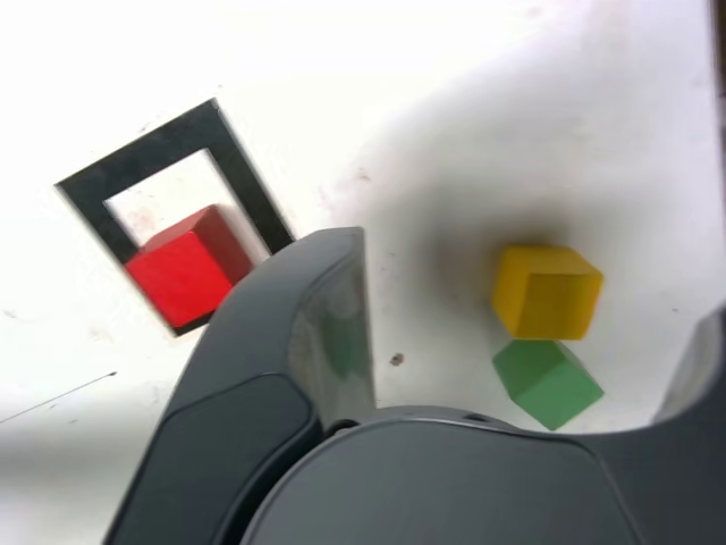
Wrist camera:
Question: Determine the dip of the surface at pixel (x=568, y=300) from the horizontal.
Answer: about 2°

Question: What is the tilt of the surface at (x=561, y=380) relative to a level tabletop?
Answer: about 2°

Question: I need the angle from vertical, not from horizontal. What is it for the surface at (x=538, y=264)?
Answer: about 0°

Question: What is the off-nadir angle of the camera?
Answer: about 26°

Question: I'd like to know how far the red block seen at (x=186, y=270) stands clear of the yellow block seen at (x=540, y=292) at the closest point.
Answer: about 13.8 cm

